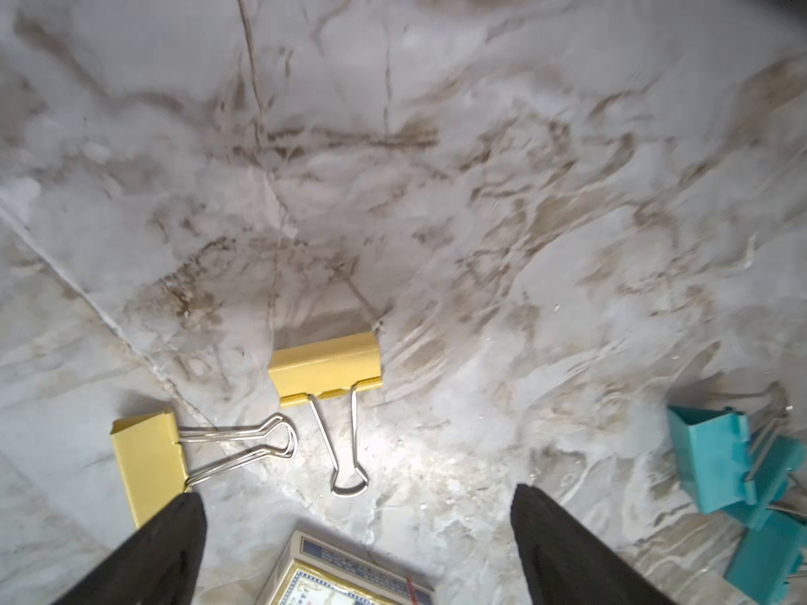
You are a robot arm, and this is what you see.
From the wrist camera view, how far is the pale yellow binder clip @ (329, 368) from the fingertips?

7.1 cm

